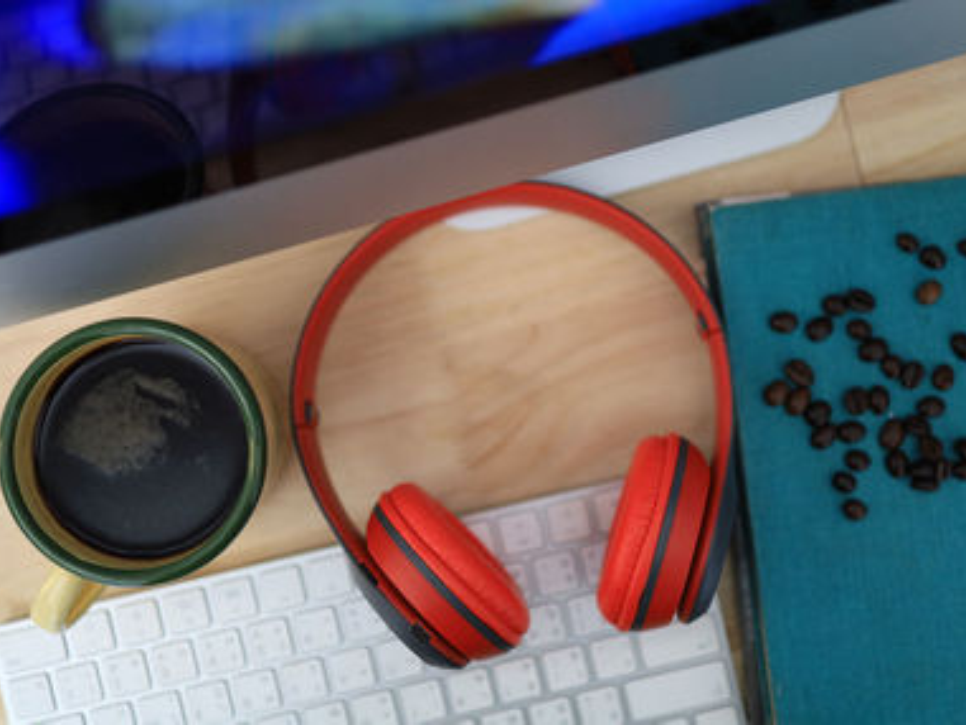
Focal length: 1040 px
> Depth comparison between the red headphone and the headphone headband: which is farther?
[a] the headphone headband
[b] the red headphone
[a]
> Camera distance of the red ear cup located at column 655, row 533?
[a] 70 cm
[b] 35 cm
[b]
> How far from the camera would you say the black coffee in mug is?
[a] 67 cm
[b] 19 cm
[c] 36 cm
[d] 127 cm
[c]
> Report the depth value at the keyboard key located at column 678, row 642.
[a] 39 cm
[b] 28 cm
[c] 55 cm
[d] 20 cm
[a]
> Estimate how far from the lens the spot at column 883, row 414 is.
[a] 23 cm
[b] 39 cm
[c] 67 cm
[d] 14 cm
[b]
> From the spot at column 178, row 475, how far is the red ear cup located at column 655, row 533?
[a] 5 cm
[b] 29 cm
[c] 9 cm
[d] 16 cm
[d]
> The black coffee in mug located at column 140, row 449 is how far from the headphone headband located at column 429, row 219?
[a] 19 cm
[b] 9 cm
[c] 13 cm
[c]
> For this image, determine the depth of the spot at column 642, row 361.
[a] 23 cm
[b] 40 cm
[b]
